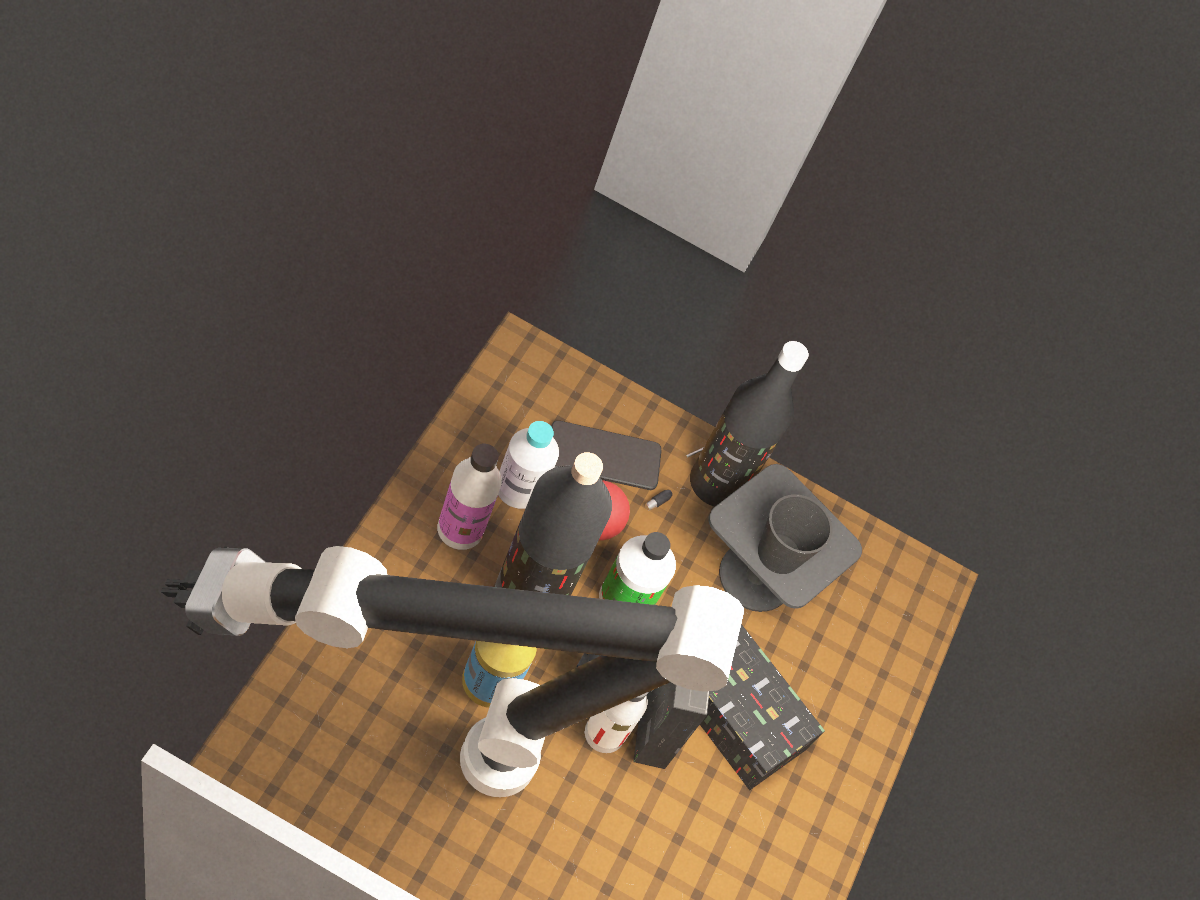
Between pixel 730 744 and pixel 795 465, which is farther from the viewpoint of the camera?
pixel 795 465

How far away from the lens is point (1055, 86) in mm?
3969

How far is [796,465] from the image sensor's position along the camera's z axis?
320.1 centimetres

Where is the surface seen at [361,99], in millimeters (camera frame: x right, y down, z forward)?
(-513, -753, 3425)

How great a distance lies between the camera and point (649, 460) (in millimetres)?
2031

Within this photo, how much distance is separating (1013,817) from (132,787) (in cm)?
155.4

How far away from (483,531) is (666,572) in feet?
0.759

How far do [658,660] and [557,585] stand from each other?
0.391 metres

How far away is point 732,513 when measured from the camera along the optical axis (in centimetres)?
188.3

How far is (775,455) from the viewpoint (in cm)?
320.1

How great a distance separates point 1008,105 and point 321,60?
65.38 inches

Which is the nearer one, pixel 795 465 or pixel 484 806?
pixel 484 806

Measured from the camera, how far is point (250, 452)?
2.932m

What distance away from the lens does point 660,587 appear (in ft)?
6.024

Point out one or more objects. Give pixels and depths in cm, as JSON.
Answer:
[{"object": "phone", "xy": [614, 453], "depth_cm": 202.5}]

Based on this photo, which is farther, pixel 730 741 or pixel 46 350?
pixel 46 350

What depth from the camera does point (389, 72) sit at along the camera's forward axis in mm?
3483

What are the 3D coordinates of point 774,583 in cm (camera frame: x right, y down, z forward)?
(20.2, 15.5, 184.8)
